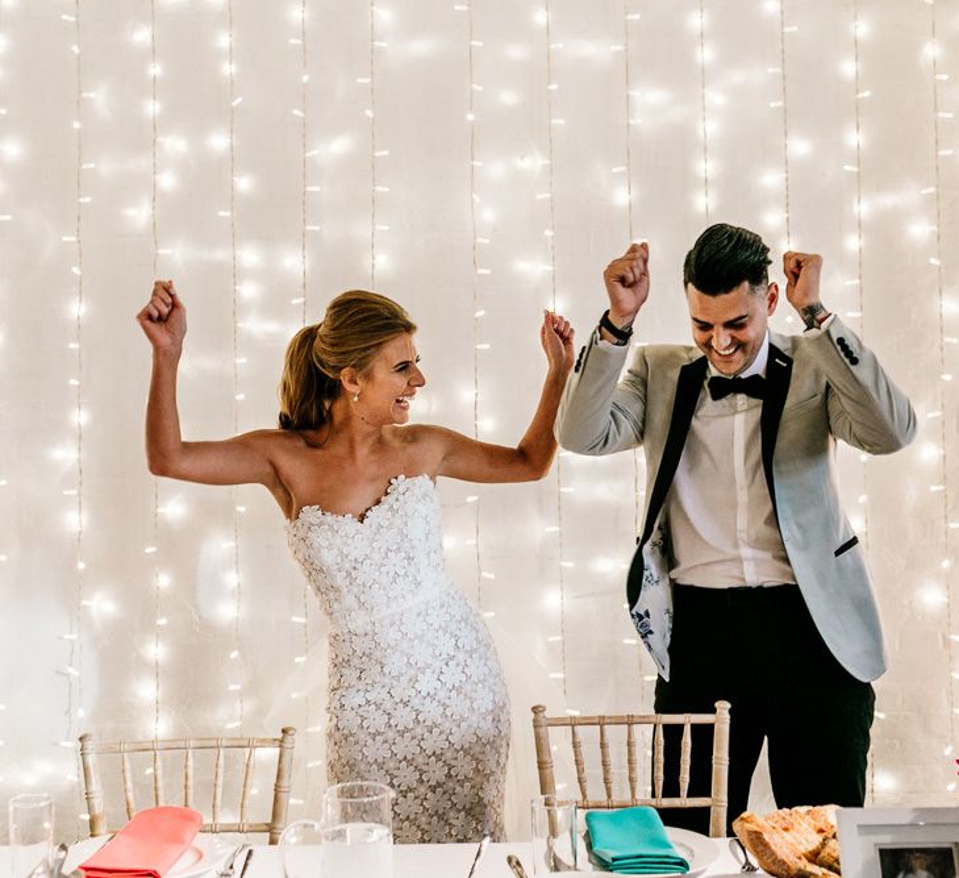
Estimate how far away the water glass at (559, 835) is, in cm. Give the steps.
Opposite edges: (556, 797), (560, 872)
Physical size ≈ 9.3 cm
Apparent size = √((560 − 556)² + (872 − 797)²) = 75 px
Focal length ≈ 1020 px
Distance = focal length × physical size / apparent size = 1020 × 9.3 / 75 = 126.5 cm
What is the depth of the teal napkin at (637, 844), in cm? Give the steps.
Opposite edges: (591, 857), (684, 857)
Physical size ≈ 13.1 cm
Apparent size = 684 − 591 = 93 px
Distance = focal length × physical size / apparent size = 1020 × 13.1 / 93 = 143.7 cm
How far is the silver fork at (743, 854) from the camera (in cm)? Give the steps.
Opposite edges: (730, 837), (753, 873)
Physical size ≈ 6.1 cm
Apparent size = √((753 − 730)² + (873 − 837)²) = 43 px
Distance = focal length × physical size / apparent size = 1020 × 6.1 / 43 = 144.7 cm
